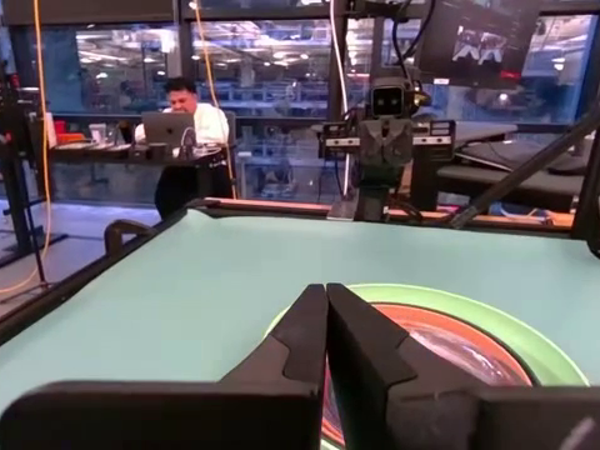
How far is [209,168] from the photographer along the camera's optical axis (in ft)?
7.893

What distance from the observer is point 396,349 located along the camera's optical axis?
69 mm

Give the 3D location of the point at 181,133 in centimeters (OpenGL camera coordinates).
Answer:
(-65.9, 51.0, -223.2)

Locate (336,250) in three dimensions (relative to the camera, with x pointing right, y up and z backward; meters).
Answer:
(0.058, -0.041, -0.645)

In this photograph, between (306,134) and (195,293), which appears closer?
(195,293)

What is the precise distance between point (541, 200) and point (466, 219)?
12.44 inches

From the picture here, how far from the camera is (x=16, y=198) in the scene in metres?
2.463

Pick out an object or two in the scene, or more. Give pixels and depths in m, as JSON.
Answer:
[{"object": "desk", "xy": [136, 154], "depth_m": 2.133}]

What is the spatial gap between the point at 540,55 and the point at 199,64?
8.935ft

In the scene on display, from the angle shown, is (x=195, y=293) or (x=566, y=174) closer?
(x=195, y=293)

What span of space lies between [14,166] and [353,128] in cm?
252.3

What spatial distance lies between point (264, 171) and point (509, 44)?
2.464 metres

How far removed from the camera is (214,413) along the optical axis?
35mm

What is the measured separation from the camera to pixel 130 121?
2459 millimetres

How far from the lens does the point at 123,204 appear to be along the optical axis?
3.499 metres

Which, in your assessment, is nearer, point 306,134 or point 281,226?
point 281,226

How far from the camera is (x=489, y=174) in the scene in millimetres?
1004

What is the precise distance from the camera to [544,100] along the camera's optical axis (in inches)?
131.24
